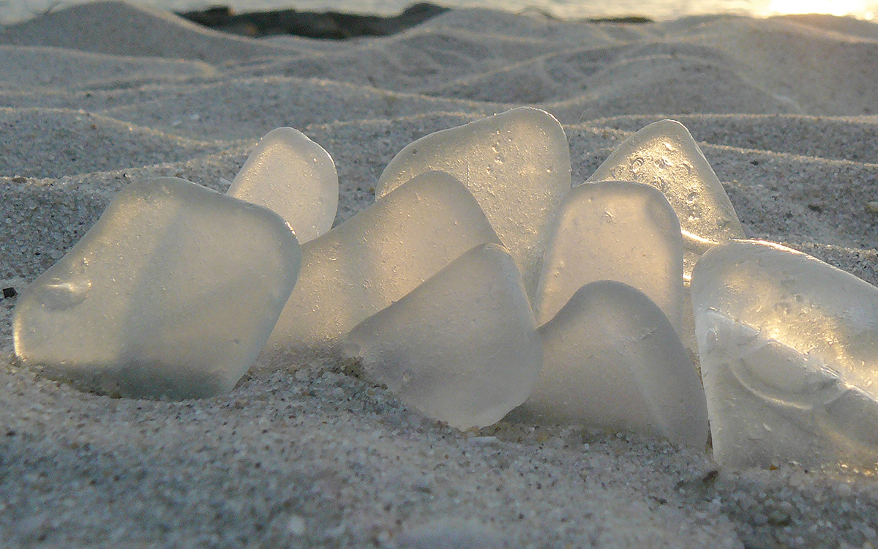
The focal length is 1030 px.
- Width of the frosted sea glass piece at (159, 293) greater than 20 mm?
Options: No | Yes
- Yes
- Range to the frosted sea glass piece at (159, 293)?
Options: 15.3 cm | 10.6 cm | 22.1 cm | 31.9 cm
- 10.6 cm
